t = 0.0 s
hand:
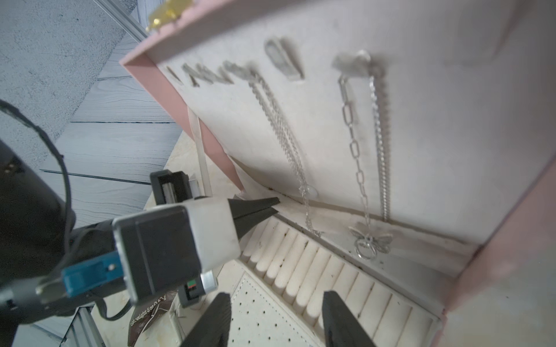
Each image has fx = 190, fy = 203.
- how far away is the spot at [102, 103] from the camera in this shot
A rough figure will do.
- ~53 centimetres.
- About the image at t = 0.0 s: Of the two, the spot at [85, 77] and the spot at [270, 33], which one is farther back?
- The spot at [85, 77].
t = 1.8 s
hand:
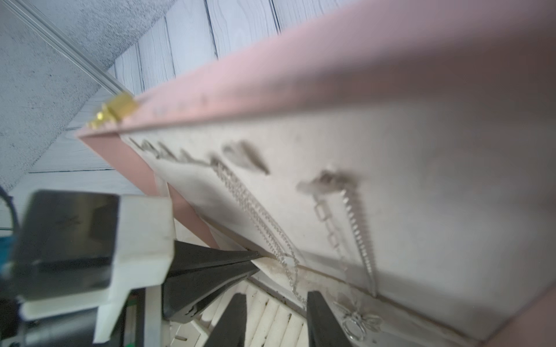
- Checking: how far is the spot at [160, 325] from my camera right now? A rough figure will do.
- ~11 centimetres.
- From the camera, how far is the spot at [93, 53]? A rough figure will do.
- ~53 centimetres.
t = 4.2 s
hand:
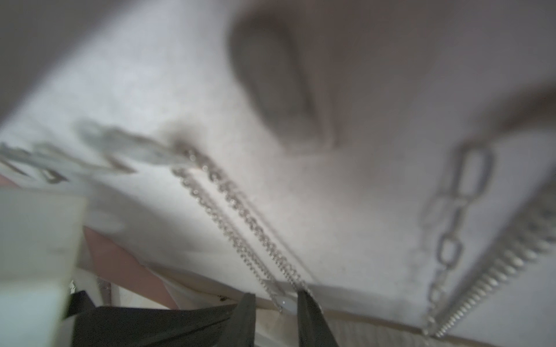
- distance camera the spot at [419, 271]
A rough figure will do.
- ~6 centimetres.
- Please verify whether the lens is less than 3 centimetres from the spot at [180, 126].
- No.
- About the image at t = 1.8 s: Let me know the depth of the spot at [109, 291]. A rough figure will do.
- ~7 centimetres.
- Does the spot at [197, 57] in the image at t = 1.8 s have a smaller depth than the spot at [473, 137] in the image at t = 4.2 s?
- No.
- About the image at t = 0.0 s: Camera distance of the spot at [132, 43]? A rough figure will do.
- ~56 centimetres.
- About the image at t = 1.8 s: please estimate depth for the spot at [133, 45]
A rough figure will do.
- ~49 centimetres.
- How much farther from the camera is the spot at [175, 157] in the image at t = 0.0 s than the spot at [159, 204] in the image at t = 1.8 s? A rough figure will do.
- 50 centimetres.
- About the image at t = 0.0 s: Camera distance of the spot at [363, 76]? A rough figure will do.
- ~6 centimetres.
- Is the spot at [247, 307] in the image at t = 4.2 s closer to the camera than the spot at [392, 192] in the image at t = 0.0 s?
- Yes.
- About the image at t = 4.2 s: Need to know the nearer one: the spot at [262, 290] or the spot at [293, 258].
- The spot at [293, 258].
